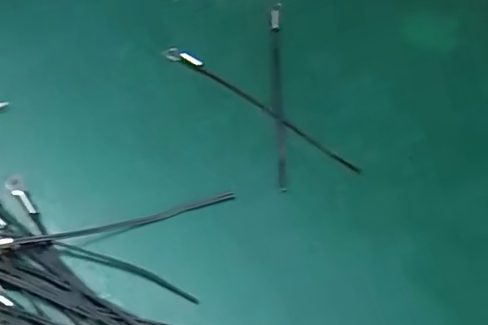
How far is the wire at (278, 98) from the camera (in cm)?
30.5
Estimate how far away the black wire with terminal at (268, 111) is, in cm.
30.0
